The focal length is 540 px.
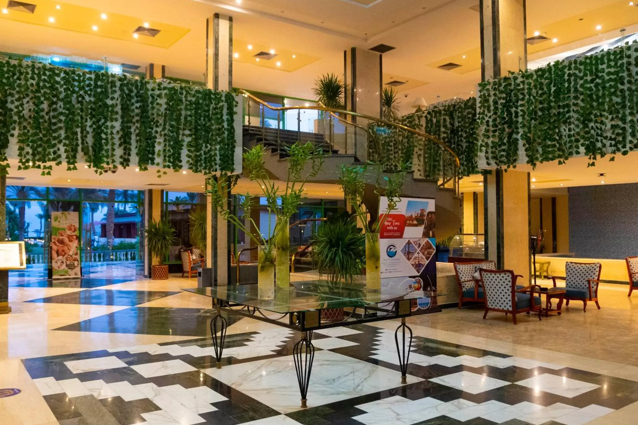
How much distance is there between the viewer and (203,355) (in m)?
6.74

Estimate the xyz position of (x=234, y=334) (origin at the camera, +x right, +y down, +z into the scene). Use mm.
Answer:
(-1281, 1847, 8110)

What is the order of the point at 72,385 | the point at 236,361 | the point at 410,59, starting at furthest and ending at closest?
the point at 410,59, the point at 236,361, the point at 72,385

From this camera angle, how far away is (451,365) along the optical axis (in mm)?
6186

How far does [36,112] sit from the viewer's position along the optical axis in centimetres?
862

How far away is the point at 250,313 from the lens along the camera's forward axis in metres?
5.71

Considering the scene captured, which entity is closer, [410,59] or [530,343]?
[530,343]

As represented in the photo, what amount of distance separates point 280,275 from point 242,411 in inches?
60.9

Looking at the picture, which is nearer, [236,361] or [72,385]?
[72,385]

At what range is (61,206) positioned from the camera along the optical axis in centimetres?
1736

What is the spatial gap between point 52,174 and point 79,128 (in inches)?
155

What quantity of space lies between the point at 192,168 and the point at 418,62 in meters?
8.03

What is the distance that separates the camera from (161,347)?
7191mm

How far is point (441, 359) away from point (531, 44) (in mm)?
10678

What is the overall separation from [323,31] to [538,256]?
950 centimetres

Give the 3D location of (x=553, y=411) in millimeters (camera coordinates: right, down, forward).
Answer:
(2020, 1713, 4669)

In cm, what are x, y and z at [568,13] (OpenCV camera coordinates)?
(551, -439, 1190)

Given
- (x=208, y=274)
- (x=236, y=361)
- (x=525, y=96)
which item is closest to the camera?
(x=236, y=361)

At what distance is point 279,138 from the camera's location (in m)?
10.8

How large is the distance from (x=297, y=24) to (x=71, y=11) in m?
4.88

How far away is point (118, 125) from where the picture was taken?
9.35 metres

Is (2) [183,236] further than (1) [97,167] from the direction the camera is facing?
Yes

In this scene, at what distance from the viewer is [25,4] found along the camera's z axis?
11050 millimetres
